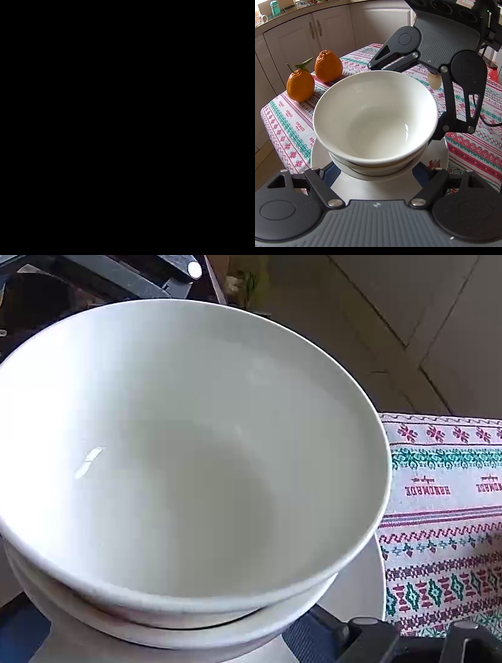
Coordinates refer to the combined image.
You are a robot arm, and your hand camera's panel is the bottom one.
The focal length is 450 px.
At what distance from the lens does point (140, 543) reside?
0.131 meters

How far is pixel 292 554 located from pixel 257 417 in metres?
0.049

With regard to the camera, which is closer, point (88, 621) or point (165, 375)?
point (88, 621)

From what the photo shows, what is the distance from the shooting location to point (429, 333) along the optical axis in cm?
122.1

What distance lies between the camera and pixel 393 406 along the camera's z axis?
129.8 cm

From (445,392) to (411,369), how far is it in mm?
148

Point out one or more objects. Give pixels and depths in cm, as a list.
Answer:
- plate [361,589]: 18.8 cm

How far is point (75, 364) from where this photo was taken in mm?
131

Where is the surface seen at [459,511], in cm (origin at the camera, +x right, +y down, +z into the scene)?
(14.5, 3.3, 29.3)

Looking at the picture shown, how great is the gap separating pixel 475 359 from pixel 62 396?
1171mm

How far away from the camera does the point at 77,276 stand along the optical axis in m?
0.154

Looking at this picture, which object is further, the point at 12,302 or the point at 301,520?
the point at 12,302

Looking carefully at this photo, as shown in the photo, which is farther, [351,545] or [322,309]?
[322,309]

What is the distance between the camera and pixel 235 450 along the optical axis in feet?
0.501

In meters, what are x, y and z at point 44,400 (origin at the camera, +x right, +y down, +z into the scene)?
(-0.059, -0.018, 0.124)

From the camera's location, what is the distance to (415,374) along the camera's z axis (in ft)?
4.238

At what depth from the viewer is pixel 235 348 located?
148 mm

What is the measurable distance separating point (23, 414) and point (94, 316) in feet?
0.125
